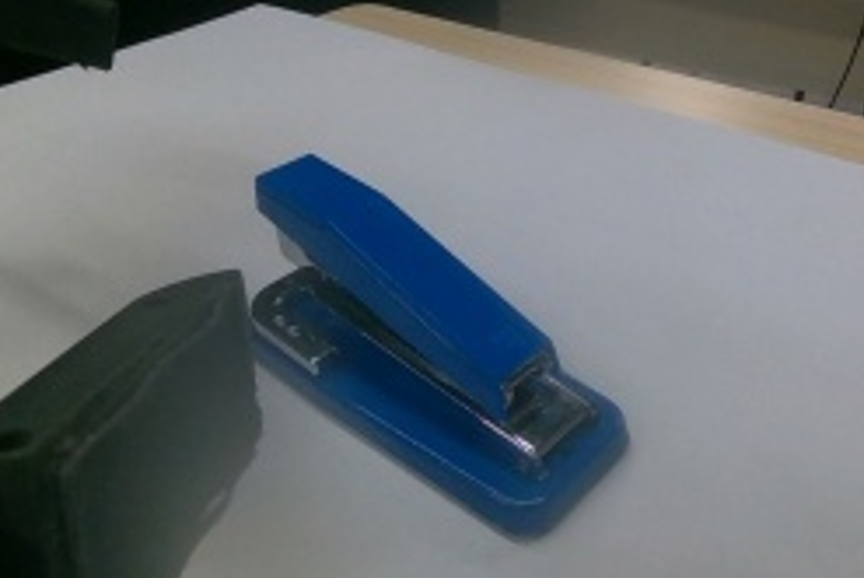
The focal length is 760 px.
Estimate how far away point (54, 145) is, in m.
0.403
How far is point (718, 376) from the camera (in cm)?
24.5
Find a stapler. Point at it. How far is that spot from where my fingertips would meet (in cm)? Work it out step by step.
Where the fingertips would meet: pixel (597, 292), depth ≈ 11.2 cm
Stapler: pixel (393, 334), depth ≈ 23.1 cm
Ahead = object depth − fingertip depth = 23.1 − 11.2 = 11.9 cm
Right of the fingertips ≈ -5.2 cm
Down from the fingertips ≈ 2.0 cm
Distance = √(ahead² + right² + down²) = √(11.9² + (-5.2)² + 2.0²) = 13.1 cm
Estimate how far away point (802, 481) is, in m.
0.210
